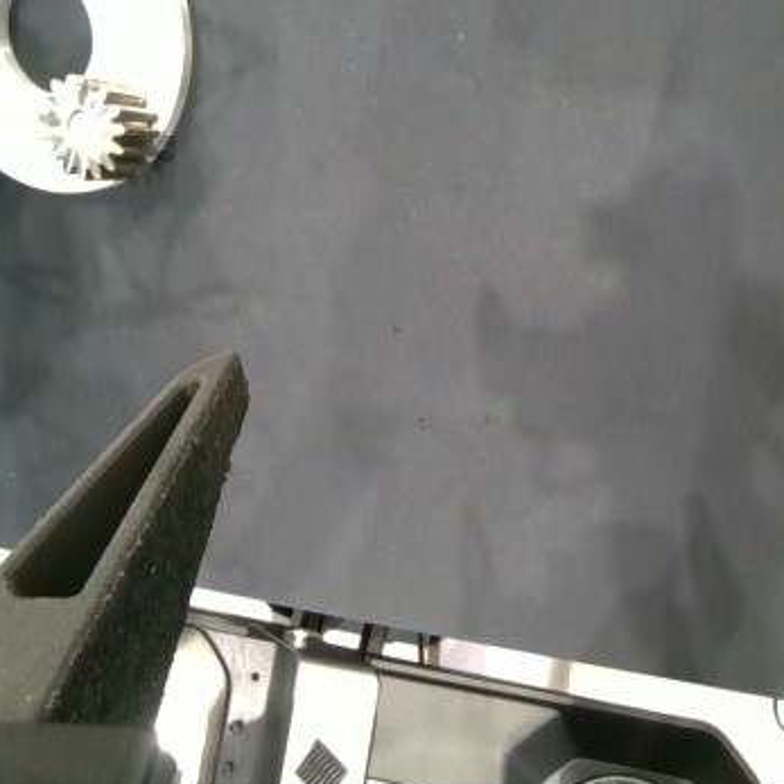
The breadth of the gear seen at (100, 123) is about 47 millimeters.
